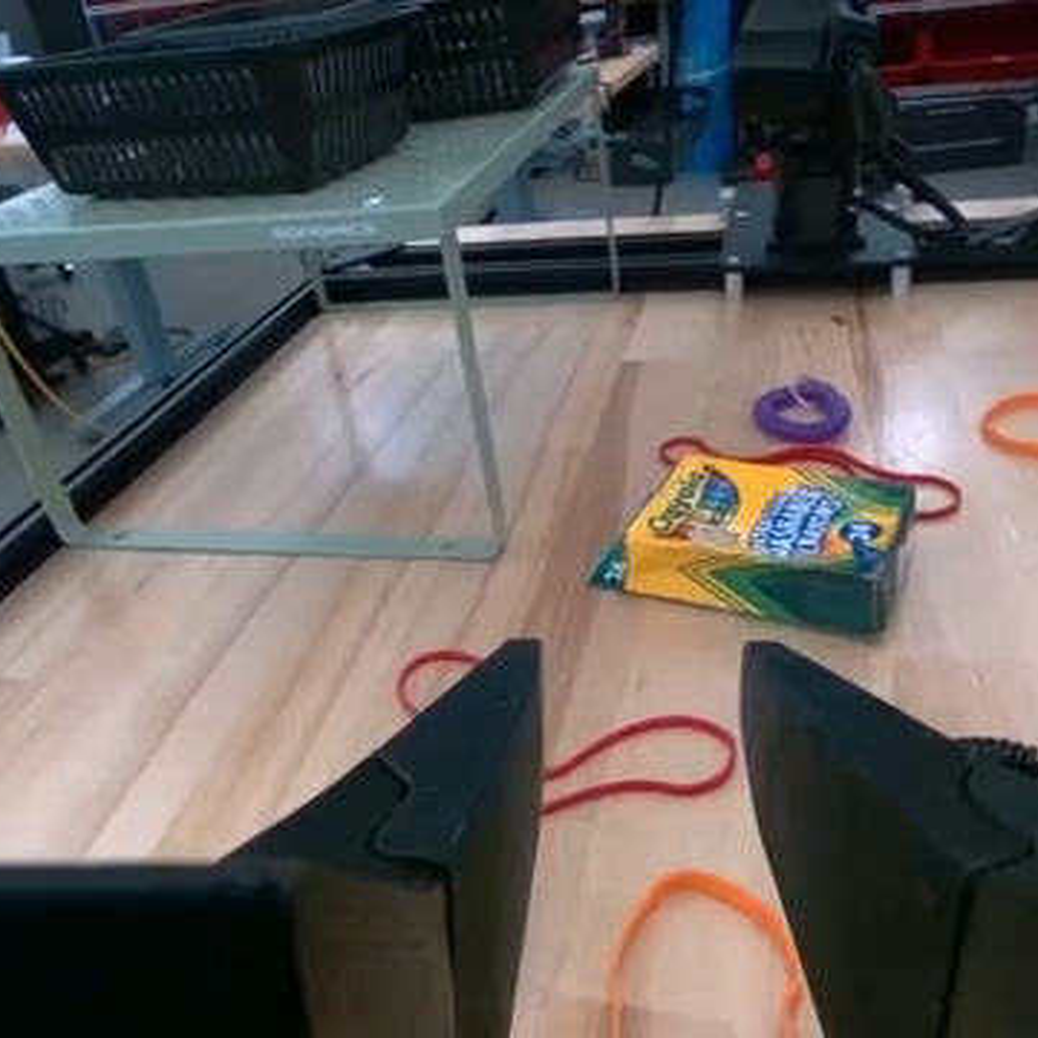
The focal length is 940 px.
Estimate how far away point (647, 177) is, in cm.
261.5
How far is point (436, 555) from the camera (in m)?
0.414
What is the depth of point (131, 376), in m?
2.759
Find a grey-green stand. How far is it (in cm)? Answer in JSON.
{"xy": [410, 197], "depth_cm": 33.7}
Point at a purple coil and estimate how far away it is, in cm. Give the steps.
Location: (814, 393)
Edge pixels: (753, 410), (852, 410)
Size in the image = 852 − 753 = 99 px
Physical size ≈ 4.8 cm
Distance = focal length × physical size ÷ size in the image = 940 × 4.8 ÷ 99 = 45.6 cm
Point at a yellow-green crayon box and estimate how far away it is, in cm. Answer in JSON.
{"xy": [768, 543], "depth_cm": 35.3}
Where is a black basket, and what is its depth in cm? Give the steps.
Location: (229, 111)
Edge pixels: (26, 137), (404, 89)
Size in the image = √((404 − 26)² + (137 − 89)²) = 381 px
Physical size ≈ 15.1 cm
Distance = focal length × physical size ÷ size in the image = 940 × 15.1 ÷ 381 = 37.3 cm
